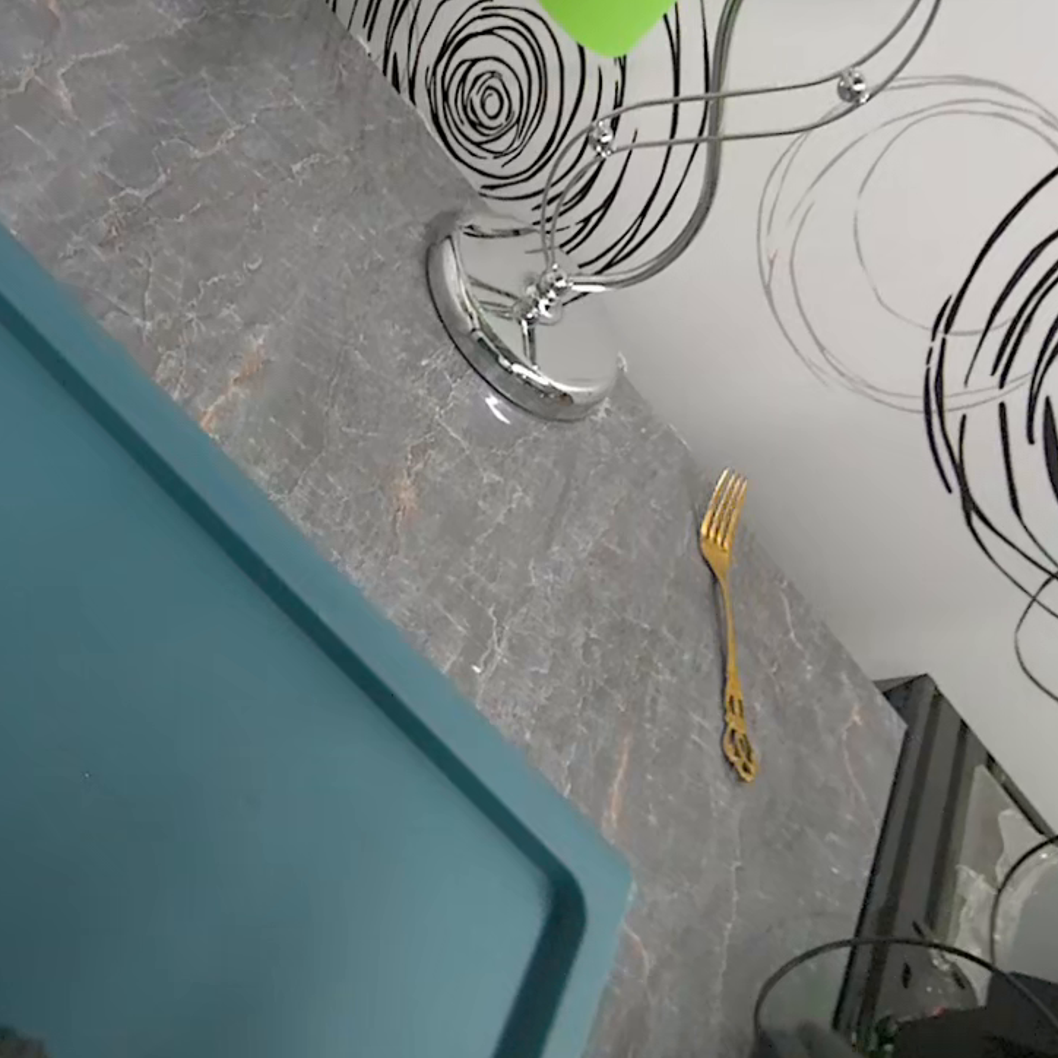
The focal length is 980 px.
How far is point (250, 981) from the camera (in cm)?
11.9
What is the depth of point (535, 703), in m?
0.490
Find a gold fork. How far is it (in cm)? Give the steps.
Position in the image: (734, 487)
Opposite edges: (722, 472), (733, 770)
Apparent size = sqrt((733 - 722)**2 + (770 - 472)**2) = 298 px
True size ~ 19.1 cm
Distance = focal length * true size / apparent size = 980 * 19.1 / 298 = 62.8 cm
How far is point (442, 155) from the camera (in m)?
0.695
